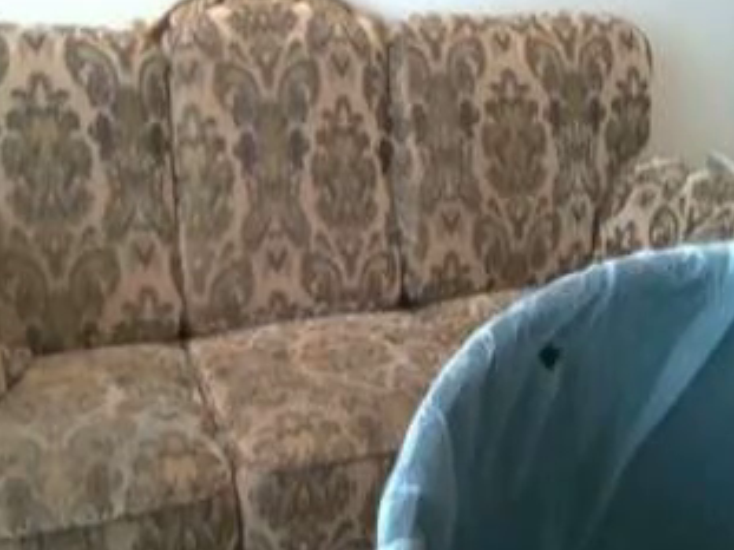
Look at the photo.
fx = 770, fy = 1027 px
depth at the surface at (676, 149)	262.5cm.
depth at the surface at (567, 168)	206.2cm.
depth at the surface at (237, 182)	178.7cm.
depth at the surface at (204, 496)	119.0cm.
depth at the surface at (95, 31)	171.1cm.
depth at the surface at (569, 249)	207.0cm.
